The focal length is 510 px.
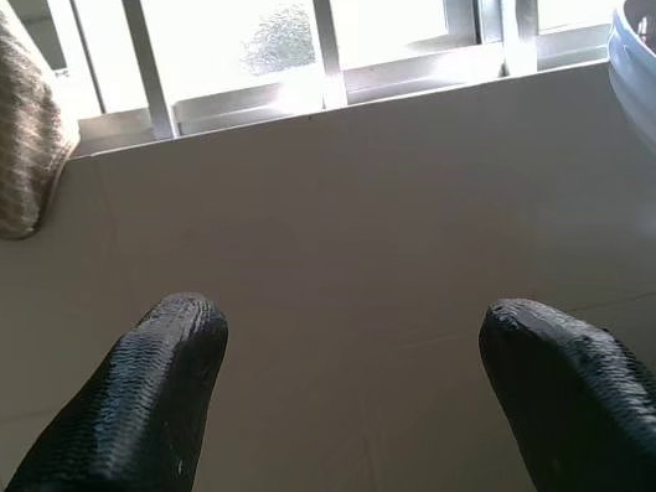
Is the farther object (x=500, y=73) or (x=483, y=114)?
(x=500, y=73)

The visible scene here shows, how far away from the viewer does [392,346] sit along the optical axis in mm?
507

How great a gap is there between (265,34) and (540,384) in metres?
0.535

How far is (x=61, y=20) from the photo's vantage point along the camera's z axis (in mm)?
542

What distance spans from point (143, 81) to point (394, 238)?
0.928ft

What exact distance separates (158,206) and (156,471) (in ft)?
1.364

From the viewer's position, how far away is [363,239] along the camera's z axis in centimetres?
47.6

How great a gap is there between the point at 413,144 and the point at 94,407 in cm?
43.2

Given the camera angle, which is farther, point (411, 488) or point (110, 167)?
point (411, 488)

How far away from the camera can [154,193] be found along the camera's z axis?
0.448 m

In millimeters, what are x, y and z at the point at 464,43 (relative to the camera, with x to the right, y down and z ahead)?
(148, -219, 550)

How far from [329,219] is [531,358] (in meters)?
0.390

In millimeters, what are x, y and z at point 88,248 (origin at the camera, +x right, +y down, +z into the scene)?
(-219, 2, 452)

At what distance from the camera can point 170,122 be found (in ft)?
1.602

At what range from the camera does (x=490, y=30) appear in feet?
1.744

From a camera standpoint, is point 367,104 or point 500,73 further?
point 500,73

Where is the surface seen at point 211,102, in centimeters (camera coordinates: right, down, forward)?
(-12.1, -14.8, 51.6)

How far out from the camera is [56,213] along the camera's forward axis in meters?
0.443

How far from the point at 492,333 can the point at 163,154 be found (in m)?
0.401

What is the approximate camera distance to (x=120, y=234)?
0.453m

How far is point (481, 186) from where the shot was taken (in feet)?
1.573
